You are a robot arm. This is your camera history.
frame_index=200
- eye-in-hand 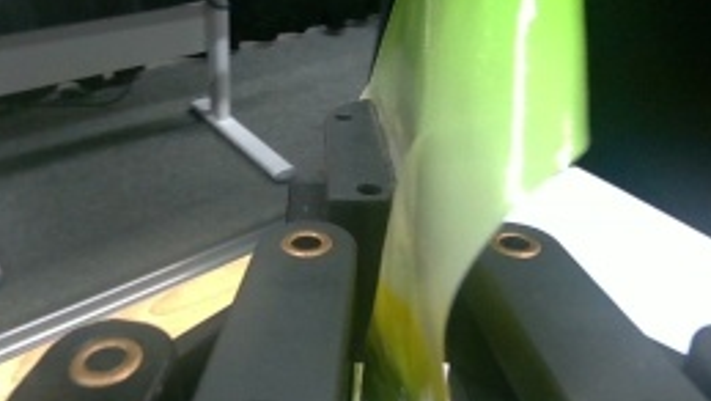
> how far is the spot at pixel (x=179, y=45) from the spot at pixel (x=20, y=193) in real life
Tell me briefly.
0.60 m
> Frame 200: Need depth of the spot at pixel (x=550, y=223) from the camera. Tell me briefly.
Estimated at 0.50 m.
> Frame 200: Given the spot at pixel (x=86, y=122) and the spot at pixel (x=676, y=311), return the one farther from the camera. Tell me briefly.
Probably the spot at pixel (x=86, y=122).
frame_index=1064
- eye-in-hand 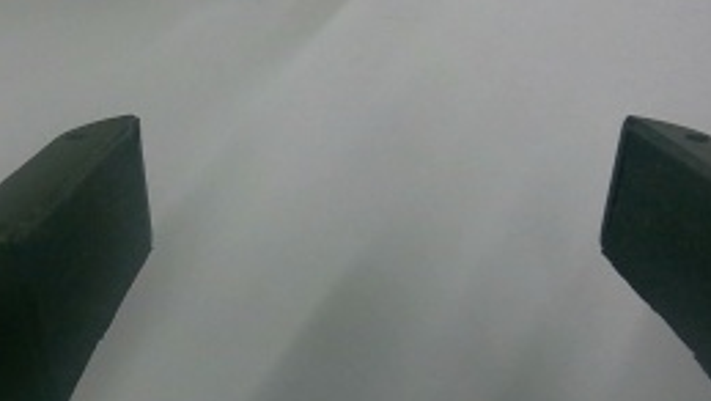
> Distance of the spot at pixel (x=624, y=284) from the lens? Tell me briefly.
Estimated at 0.13 m.
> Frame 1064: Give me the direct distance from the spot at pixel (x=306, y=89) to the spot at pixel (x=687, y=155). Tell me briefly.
They're about 0.10 m apart.
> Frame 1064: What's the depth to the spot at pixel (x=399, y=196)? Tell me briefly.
Estimated at 0.15 m.
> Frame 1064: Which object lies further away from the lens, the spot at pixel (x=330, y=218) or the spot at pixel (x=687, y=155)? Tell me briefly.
The spot at pixel (x=330, y=218) is more distant.
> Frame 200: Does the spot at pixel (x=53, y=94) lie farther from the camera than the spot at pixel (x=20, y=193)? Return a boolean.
True
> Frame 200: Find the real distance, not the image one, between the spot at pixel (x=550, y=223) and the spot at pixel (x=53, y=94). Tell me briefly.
Estimated: 1.89 m.
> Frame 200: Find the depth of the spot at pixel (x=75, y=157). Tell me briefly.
Its depth is about 1.67 m.
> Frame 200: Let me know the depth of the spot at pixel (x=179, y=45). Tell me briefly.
About 1.71 m.
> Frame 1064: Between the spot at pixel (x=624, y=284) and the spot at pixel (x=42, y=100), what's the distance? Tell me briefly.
About 0.17 m apart.
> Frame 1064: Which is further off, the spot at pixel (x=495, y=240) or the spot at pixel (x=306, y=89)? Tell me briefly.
I think the spot at pixel (x=306, y=89).
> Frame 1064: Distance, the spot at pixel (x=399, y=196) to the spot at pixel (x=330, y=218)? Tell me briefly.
Approximately 0.02 m.
